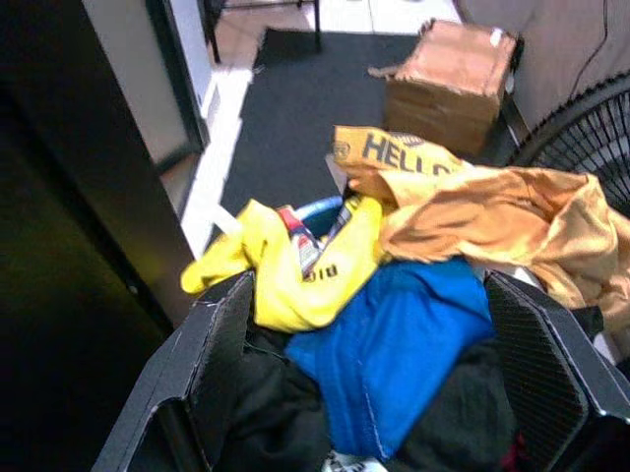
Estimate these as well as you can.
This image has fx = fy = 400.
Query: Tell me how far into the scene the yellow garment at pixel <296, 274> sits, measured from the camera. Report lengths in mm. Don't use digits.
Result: Three hundred nine millimetres.
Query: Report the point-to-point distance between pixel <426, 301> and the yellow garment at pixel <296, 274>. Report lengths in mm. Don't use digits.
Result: Ninety-eight millimetres.
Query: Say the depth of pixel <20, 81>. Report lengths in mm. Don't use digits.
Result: One hundred ninety-five millimetres.
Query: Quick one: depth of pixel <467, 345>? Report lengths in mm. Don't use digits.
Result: Two hundred seventy-five millimetres.
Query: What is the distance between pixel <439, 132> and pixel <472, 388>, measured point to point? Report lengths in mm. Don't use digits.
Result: Nine hundred seventy-nine millimetres.
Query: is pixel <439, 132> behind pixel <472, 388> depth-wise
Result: Yes.
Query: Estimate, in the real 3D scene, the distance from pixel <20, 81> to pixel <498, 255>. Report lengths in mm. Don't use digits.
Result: Three hundred sixteen millimetres.
